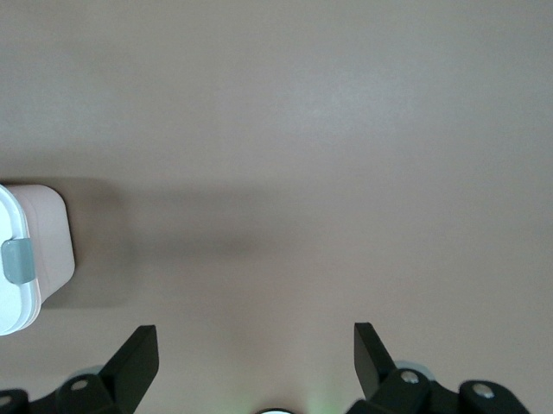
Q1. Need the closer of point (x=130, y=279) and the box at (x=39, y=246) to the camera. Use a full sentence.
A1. Between point (x=130, y=279) and the box at (x=39, y=246), the one more in the foreground is the box at (x=39, y=246).

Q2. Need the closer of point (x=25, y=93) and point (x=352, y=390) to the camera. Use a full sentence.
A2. Between point (x=25, y=93) and point (x=352, y=390), the one more in the foreground is point (x=25, y=93).

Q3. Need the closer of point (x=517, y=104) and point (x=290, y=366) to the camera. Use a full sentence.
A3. Between point (x=517, y=104) and point (x=290, y=366), the one more in the foreground is point (x=517, y=104).

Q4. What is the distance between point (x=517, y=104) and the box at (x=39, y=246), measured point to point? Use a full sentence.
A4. The actual distance between point (x=517, y=104) and the box at (x=39, y=246) is close to 81.6 centimeters.

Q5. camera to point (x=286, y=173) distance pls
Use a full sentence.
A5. The scene depth at point (x=286, y=173) is 59.8 centimeters.

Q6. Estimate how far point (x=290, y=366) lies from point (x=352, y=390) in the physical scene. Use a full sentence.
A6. As the crow flies, point (x=352, y=390) to point (x=290, y=366) is 13.8 centimeters.

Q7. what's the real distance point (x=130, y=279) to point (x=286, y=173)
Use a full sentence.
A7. As the crow flies, point (x=130, y=279) to point (x=286, y=173) is 36.7 centimeters.

